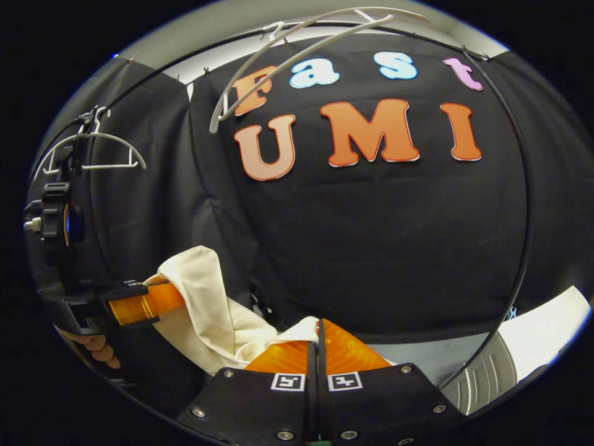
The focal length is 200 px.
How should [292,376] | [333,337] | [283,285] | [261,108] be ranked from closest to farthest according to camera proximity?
1. [292,376]
2. [333,337]
3. [261,108]
4. [283,285]

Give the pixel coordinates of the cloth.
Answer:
[203,303]

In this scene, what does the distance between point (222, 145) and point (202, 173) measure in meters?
0.21

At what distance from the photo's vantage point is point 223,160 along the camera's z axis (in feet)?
3.31

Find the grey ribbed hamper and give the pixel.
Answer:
(484, 375)

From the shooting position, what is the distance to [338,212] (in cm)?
86.1

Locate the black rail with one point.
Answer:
[528,204]

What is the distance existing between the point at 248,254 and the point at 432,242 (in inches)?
38.04

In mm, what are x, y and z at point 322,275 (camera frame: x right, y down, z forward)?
(127, 299, 962)

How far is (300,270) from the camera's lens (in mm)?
1006

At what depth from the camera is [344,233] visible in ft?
2.86

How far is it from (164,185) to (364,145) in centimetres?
95.3

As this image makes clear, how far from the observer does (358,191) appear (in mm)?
807

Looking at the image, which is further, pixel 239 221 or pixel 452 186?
pixel 239 221

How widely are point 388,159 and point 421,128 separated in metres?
0.24

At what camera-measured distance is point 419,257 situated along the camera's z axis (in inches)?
29.72

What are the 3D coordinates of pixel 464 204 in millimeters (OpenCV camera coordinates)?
(725, -101, 628)

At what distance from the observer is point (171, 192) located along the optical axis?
839 millimetres

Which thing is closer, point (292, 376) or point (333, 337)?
point (292, 376)

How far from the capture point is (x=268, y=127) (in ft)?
2.92
